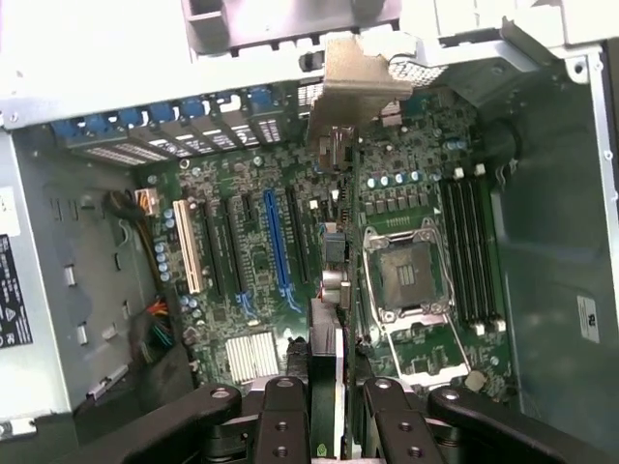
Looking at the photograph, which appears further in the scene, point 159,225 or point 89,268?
point 159,225

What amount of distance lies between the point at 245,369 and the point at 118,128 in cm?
23.9

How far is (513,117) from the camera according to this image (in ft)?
0.991

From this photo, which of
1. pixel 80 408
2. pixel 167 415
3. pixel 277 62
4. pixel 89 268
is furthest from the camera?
pixel 89 268

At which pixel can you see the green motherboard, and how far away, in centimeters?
(406,185), 35.9 centimeters

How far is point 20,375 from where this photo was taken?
0.216 metres

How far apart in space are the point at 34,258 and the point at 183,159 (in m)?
0.167

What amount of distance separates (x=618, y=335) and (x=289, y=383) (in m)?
0.221

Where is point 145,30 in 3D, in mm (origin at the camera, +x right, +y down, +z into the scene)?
(-157, -198, 363)

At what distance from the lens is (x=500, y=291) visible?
0.368 m

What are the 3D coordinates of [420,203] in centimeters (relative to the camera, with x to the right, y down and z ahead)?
(10.5, -3.1, 35.8)

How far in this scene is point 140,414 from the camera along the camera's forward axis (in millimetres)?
253

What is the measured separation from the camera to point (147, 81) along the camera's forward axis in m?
0.204

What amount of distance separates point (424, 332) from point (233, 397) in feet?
0.996

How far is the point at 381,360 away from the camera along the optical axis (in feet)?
1.204

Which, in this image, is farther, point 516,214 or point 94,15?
point 94,15

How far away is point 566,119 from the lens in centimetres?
23.7

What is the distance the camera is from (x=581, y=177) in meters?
0.231
